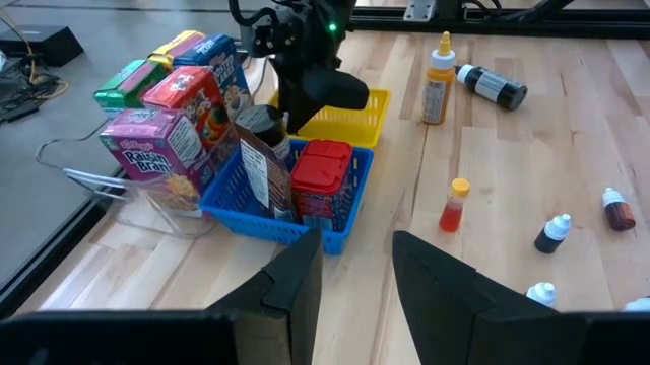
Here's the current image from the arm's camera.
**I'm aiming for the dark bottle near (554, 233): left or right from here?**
right

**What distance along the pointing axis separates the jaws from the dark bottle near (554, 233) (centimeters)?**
16.5 cm

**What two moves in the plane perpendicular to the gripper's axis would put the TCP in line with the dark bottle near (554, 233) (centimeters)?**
right: 19.3 cm, down: 8.6 cm

